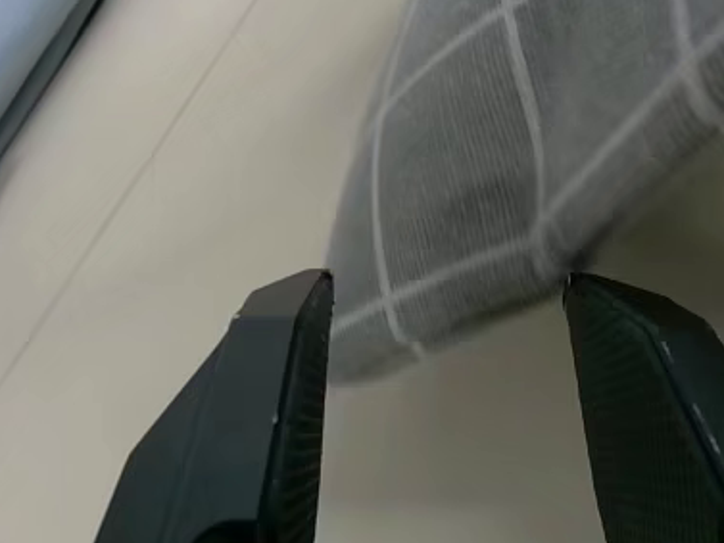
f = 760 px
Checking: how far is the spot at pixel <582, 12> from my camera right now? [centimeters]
About 9.0 centimeters
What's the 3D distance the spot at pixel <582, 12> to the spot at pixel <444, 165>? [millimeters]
About 29 millimeters
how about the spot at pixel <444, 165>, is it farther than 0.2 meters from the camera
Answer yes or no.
No
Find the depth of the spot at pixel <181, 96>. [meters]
About 0.337 meters
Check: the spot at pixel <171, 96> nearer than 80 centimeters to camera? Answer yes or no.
Yes
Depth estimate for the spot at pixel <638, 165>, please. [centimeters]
About 7.7 centimeters
